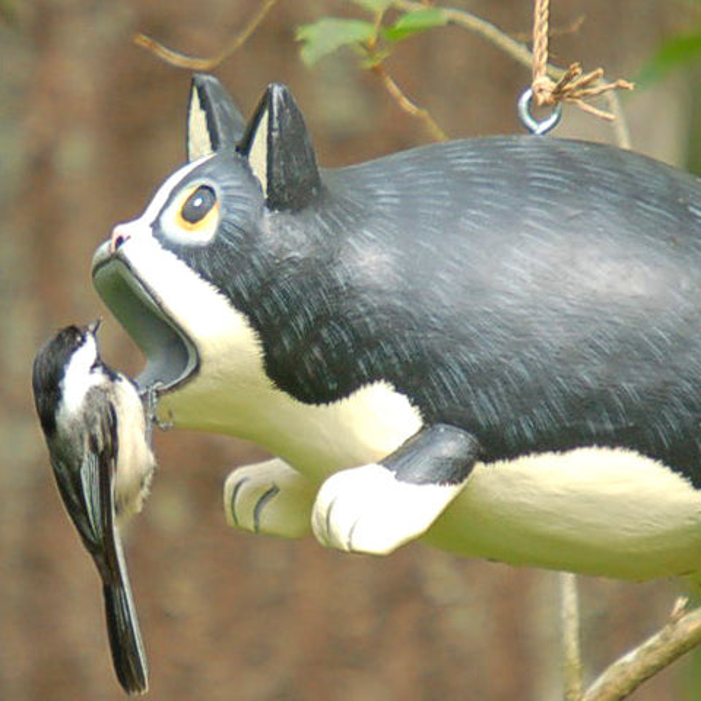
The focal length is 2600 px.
how far is it the hanging loop located at 538,123 to the chickadee located at 97,470
Report lengths in inches. Tell me briefly. Somewhere around 8.0 inches.
What's the range from the camera to the hanging loop located at 538,123 in inches? Tell me briefly. Maybe 35.8 inches.
Estimate depth: the chickadee located at 97,470. Report lengths in inches. Tell me briefly. 32.7 inches.
